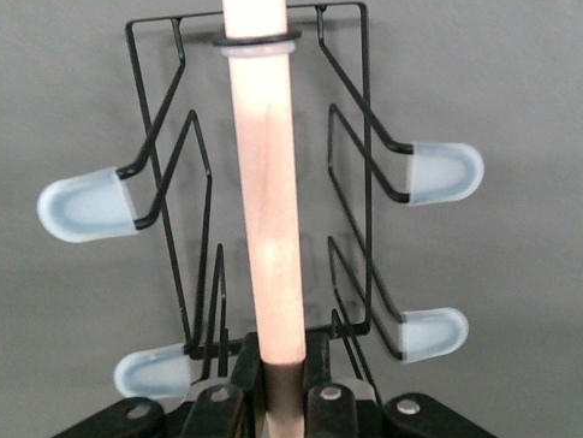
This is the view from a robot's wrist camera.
- camera to the surface at (511, 11) distance pls
Options: 0.291 meters | 0.188 meters
- 0.291 meters
- Is distance camera to the surface at (16, 176) smaller than 0.4 meters?
Options: Yes | No
- Yes
- Which of the surface at (569, 211) and the surface at (481, 22) is at the front, depth-wise?
Options: the surface at (569, 211) | the surface at (481, 22)
- the surface at (481, 22)
- What's the z-distance of the surface at (25, 412) from the camera?
Options: 0.365 meters | 0.750 meters | 1.540 meters
- 0.365 meters
- How far is the surface at (307, 246) from where the picture was taken?
Options: 0.587 meters | 0.191 meters | 0.109 meters | 0.335 meters
- 0.335 meters
- Could you estimate how far the surface at (59, 190) is from the camera?
Options: 0.143 meters | 0.299 meters | 0.032 meters | 0.068 meters
- 0.143 meters
- From the surface at (481, 22), how far is the surface at (16, 176)?
Options: 0.888 meters | 0.448 meters | 0.319 meters | 0.631 meters
- 0.319 meters
